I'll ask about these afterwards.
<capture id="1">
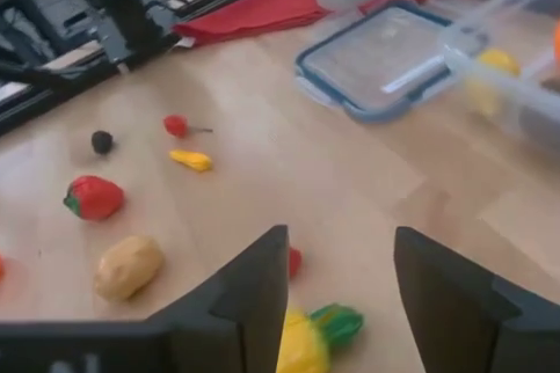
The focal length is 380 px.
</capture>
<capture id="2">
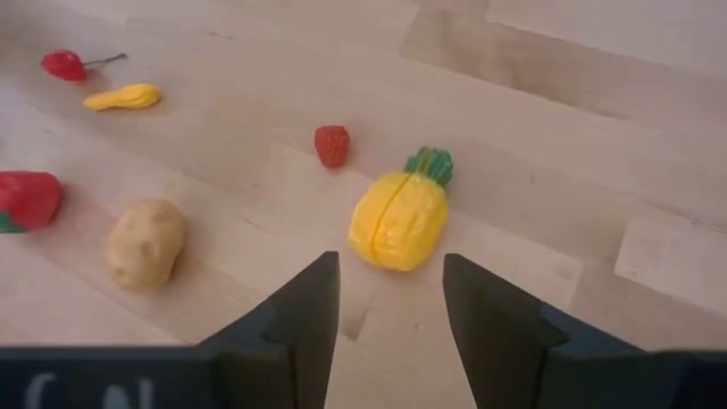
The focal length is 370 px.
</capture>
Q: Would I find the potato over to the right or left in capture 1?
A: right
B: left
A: B
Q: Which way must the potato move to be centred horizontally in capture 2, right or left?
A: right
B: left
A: A
